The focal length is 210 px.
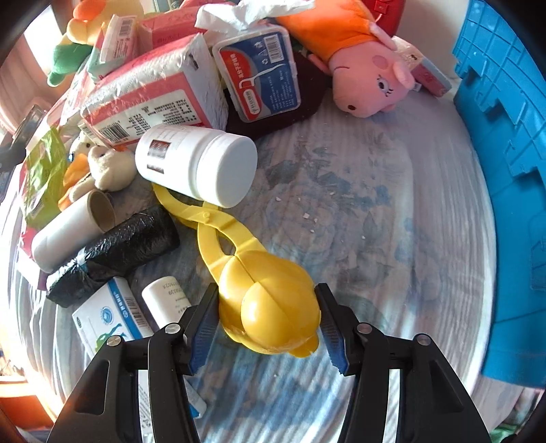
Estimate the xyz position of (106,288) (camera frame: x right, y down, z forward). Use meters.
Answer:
(-0.126, 0.043, 0.123)

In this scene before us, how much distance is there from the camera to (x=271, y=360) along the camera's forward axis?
12.8 cm

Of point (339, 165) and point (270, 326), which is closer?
point (270, 326)

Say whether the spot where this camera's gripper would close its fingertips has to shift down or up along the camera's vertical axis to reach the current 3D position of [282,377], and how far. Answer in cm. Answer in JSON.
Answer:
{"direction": "down", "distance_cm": 6.5}

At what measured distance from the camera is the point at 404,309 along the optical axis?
13.5 cm

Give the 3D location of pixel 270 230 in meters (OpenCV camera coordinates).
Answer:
(0.002, -0.002, 0.158)

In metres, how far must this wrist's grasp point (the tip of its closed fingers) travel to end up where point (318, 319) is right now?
0.045

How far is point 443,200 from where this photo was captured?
16.7 centimetres

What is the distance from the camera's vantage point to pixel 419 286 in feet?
0.462

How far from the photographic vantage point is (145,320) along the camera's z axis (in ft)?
0.437

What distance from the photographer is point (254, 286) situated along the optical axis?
8.8 centimetres

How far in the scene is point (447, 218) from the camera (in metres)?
0.160

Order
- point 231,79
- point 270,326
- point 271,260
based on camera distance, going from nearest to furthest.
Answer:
1. point 270,326
2. point 271,260
3. point 231,79

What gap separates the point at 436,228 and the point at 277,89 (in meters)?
0.195

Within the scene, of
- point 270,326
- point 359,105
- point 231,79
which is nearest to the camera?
point 270,326

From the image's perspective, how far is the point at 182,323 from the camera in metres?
0.081

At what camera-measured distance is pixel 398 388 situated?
113 millimetres

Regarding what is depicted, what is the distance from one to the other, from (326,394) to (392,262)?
11.6cm

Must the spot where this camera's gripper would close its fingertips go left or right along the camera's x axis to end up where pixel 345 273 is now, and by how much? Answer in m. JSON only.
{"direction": "right", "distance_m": 0.056}

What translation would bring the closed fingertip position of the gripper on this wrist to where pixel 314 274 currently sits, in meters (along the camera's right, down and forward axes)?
(0.032, -0.006, 0.018)

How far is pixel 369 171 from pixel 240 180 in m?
0.127

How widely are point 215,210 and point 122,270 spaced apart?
9.3 centimetres

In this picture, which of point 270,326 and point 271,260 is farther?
point 271,260

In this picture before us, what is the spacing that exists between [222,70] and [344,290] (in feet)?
0.632

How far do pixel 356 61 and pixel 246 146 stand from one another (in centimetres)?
16.5

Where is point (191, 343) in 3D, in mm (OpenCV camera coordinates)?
(-29, 42, 69)

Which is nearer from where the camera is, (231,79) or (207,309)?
(207,309)
